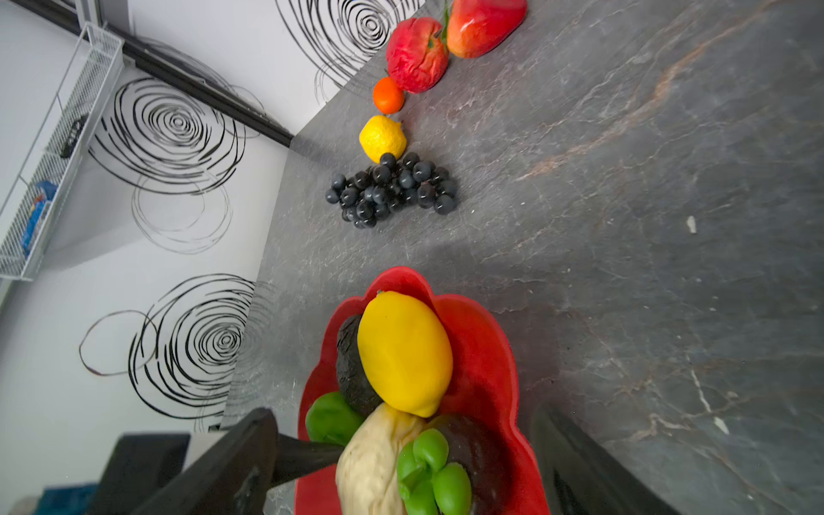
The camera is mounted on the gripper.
1. How far is it, along the gripper's heading, from the fingertips to the red apple seen at (482,20)? Measure in millimeters.
274
2. Horizontal and vertical move so the jaws point at the lemon seen at (382,136)? Measure in millimeters.
29 left; 54 up
3. What distance along the pointing axis separates the jaws from the lemon seen at (382,136)? Measure in millimeters.
302
